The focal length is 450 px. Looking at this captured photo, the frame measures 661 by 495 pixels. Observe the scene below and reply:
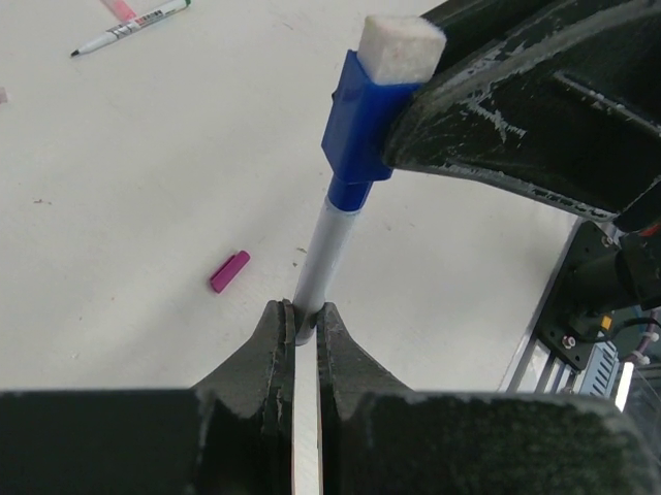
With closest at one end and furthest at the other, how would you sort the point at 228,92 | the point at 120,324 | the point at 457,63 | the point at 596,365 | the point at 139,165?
the point at 457,63, the point at 120,324, the point at 139,165, the point at 228,92, the point at 596,365

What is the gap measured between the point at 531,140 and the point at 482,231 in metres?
0.428

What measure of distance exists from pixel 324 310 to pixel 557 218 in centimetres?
53.0

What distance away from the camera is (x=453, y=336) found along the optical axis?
445mm

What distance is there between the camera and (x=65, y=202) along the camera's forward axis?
0.337 meters

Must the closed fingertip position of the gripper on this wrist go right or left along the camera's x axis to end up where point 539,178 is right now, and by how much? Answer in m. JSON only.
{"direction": "right", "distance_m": 0.058}

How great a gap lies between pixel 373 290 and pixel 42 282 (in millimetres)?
272

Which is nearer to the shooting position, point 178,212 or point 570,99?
point 570,99

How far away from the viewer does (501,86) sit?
83 millimetres

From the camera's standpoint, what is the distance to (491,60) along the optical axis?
80 millimetres

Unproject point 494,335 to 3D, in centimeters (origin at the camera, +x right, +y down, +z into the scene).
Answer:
(16.8, 9.1, 46.7)

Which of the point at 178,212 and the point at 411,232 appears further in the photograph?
the point at 411,232

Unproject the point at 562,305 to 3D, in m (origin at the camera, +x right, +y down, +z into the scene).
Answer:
(0.262, 0.066, 0.515)

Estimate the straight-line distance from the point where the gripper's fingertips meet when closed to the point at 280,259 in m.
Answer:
0.249

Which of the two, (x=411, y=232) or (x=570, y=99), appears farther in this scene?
(x=411, y=232)

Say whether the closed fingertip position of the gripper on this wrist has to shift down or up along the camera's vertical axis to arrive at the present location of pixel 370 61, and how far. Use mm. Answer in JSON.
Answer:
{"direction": "up", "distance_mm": 53}

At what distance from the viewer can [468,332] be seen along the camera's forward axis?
45.5cm

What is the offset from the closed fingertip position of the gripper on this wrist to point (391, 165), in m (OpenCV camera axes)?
(0.019, -0.035, -0.063)

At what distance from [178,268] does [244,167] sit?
0.376ft

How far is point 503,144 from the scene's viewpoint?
0.098m

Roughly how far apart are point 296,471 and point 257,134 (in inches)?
11.74

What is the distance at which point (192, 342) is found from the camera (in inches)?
13.44

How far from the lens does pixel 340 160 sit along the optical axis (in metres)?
0.089

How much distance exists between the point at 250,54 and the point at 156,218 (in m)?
0.208

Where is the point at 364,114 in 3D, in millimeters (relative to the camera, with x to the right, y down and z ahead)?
(6, -24, 82)

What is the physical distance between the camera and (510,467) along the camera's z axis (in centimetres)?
3.1

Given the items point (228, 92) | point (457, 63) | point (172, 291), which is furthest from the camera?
point (228, 92)
